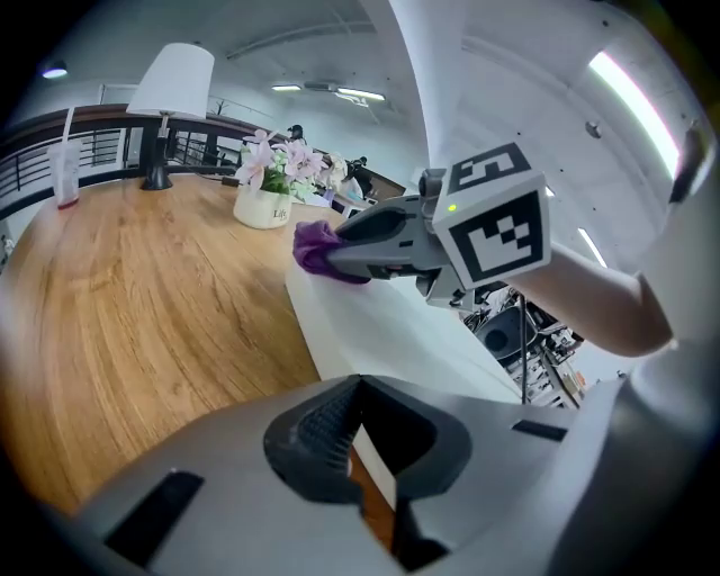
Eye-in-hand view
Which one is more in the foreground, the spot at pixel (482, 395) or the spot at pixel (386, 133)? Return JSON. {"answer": "spot at pixel (482, 395)"}
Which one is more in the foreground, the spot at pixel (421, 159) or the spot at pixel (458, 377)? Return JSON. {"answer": "spot at pixel (458, 377)"}
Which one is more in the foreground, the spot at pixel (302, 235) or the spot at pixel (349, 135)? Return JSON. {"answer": "spot at pixel (302, 235)"}
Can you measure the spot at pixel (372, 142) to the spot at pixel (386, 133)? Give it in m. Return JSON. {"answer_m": 0.43}
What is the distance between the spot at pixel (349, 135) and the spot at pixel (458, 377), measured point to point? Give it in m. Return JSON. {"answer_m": 5.59}
